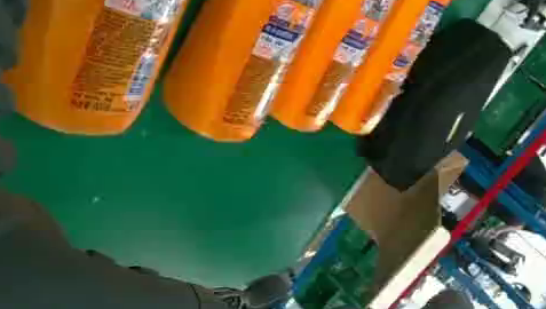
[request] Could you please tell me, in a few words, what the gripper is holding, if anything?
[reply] Nothing clearly visible
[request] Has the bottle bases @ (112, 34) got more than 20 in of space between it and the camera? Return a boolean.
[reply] False
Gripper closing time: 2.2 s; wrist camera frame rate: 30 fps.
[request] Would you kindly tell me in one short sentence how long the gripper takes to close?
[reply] The gripper takes 2.2 s to close.
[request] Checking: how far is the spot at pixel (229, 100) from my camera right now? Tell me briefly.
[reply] Roughly 15.9 in from the viewpoint.
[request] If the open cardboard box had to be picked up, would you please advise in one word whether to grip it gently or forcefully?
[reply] Gently
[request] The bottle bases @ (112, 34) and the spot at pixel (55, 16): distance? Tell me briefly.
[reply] I get 1.1 in.
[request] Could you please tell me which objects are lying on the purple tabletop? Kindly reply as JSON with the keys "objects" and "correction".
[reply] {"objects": ["orange bottles", "black case-like object"], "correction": "The tabletop is green, not purple."}
